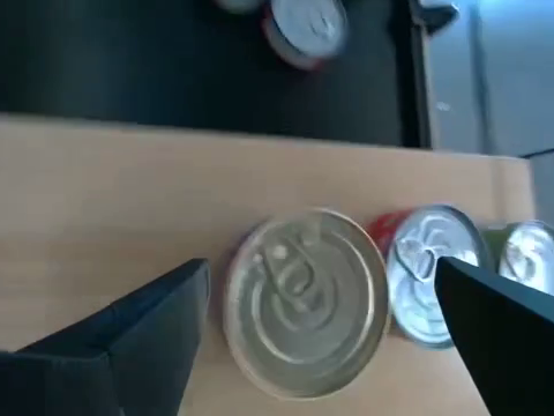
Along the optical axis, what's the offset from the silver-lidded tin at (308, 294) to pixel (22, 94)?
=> Around 12.2 centimeters.
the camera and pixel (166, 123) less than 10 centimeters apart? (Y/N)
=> N.
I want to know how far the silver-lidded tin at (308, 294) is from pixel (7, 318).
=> Around 12.9 centimeters.
